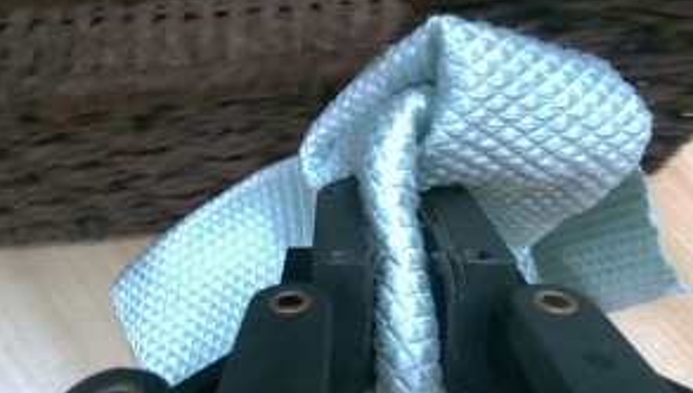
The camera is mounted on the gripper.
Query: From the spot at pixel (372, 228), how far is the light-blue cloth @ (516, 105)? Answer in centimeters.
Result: Just about 3.0 centimeters.
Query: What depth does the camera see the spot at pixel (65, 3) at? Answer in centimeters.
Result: That's 8.1 centimeters.
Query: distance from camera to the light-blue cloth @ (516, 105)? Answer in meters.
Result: Somewhere near 0.080 meters.
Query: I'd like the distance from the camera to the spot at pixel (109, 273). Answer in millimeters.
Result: 158 millimeters, roughly.
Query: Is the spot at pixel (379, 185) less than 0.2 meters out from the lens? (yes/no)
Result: Yes
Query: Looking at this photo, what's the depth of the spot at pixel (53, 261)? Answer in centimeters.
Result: That's 16.0 centimeters.
